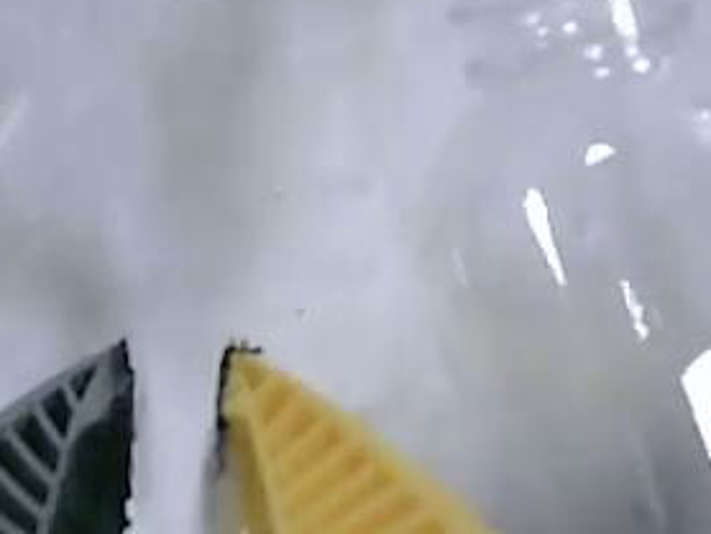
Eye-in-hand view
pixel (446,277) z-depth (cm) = 13
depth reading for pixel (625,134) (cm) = 13
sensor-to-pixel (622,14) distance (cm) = 13
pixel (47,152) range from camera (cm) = 12
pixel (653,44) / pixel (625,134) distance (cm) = 1
